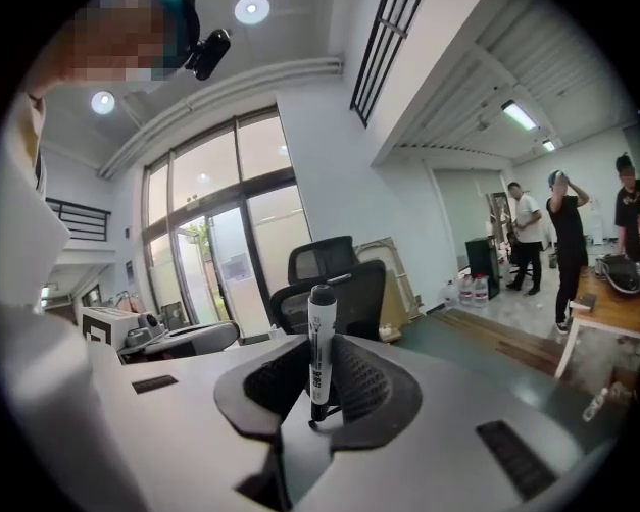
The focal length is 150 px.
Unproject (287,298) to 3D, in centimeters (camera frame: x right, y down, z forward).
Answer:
(-12.0, 15.5, 54.7)

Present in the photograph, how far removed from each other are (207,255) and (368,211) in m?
2.925

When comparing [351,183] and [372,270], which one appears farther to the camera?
[351,183]

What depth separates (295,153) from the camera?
220.0cm

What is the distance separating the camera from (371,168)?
2.270 meters

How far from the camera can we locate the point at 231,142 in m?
2.419

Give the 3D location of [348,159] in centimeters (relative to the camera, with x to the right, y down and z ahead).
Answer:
(46.1, -156.5, 224.9)

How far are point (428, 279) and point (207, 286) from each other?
3.932m

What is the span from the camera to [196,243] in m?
2.475

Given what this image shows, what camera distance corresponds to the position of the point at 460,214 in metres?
2.405

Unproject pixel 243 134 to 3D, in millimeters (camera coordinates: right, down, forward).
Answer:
(-1526, -2441, 2432)

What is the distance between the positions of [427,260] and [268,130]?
3771 mm

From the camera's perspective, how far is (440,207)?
2330 mm

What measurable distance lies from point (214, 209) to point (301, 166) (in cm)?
169.6

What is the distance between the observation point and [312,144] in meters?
2.217

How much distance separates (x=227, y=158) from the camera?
241.2 cm

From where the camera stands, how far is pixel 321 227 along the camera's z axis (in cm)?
222.9

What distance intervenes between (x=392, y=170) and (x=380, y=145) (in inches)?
22.58

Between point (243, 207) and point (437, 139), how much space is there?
11.885ft

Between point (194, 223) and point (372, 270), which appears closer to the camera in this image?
point (372, 270)

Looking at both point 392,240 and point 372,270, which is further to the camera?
point 392,240
